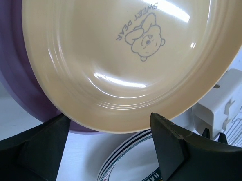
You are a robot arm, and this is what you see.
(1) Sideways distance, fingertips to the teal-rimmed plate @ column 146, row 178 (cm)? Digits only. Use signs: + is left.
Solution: -7.1
